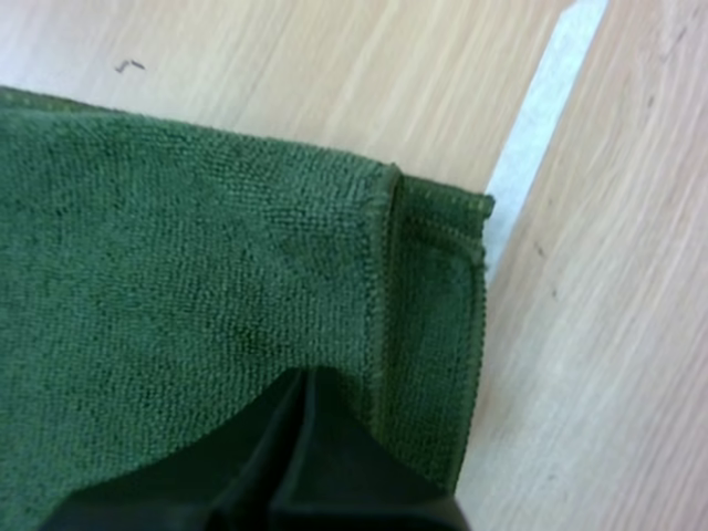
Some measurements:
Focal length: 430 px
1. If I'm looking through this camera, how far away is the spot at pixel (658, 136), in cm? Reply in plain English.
The spot at pixel (658, 136) lies at roughly 13 centimetres from the camera.
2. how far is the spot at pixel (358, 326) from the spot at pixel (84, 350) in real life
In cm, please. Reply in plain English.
The distance from the spot at pixel (84, 350) to the spot at pixel (358, 326) is 8 centimetres.
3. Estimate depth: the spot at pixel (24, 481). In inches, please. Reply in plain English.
The camera is separated from the spot at pixel (24, 481) by 5 inches.
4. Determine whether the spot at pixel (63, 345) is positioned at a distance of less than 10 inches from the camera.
Yes
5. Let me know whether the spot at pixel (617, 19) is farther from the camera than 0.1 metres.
Yes
